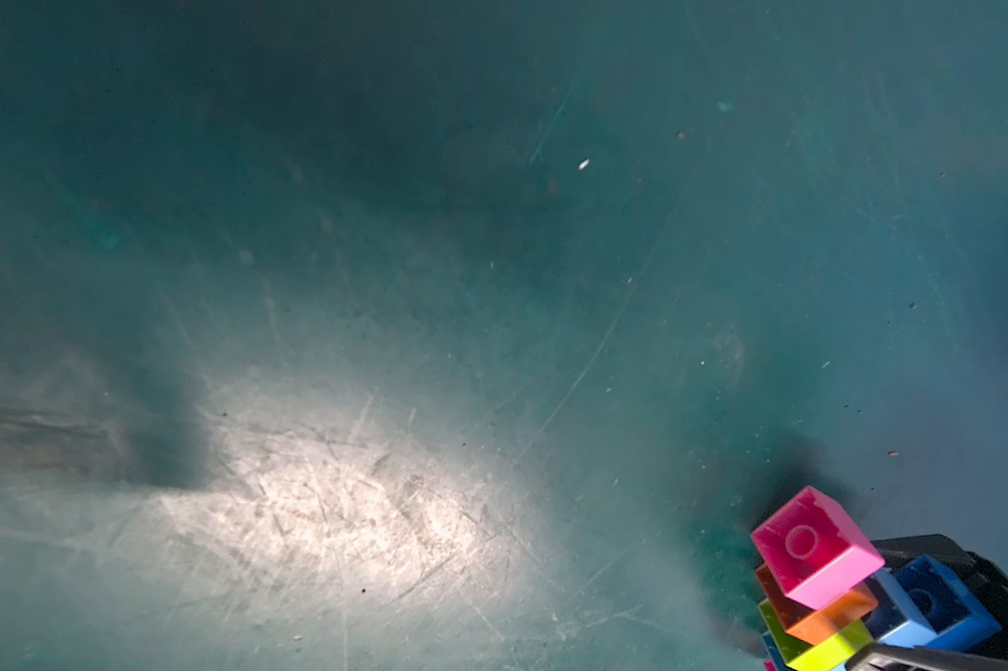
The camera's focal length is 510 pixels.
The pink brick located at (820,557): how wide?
roughly 3.6 cm
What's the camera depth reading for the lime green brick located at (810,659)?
roughly 21.6 cm
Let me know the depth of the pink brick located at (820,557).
roughly 19.6 cm
